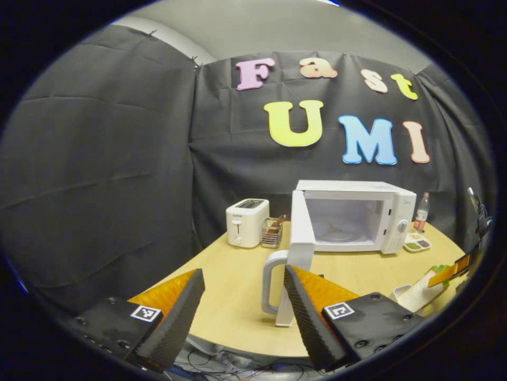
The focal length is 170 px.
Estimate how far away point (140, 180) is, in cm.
74.3
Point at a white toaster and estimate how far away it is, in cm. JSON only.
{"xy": [249, 212], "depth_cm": 64.2}
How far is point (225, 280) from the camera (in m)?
0.46
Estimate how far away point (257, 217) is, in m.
0.66
